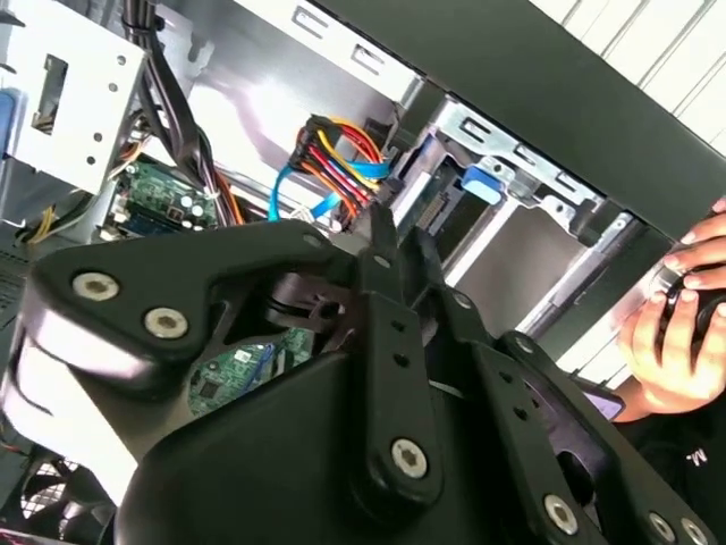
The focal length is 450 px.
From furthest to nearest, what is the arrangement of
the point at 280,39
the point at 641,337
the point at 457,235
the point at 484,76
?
the point at 641,337 → the point at 280,39 → the point at 457,235 → the point at 484,76

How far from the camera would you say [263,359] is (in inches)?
15.78

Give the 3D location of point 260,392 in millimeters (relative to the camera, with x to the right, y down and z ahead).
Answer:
(-17, 21, 75)

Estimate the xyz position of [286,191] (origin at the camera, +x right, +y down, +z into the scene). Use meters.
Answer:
(-0.058, -0.060, 0.349)

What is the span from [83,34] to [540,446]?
18.1cm

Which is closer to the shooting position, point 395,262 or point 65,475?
point 395,262

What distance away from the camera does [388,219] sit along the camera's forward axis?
0.157 m

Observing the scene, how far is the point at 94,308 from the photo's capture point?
0.067m

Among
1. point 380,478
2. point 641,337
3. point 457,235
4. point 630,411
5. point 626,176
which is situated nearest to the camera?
point 380,478

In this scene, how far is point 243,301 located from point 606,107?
146 millimetres

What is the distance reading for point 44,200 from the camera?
0.212m

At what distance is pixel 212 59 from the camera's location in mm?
303

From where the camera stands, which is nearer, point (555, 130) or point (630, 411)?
point (555, 130)

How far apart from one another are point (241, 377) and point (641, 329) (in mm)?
379

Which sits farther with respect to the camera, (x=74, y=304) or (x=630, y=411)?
(x=630, y=411)

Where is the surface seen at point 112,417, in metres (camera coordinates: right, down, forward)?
(-0.037, 0.022, 0.067)

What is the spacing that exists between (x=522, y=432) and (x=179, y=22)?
0.258 m

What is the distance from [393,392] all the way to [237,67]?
29.4 cm

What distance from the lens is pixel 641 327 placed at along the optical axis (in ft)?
1.369

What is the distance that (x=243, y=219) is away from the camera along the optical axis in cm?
29.0

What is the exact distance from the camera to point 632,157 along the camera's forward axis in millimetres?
171

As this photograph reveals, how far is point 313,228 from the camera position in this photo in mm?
121

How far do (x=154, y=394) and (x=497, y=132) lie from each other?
0.146 m
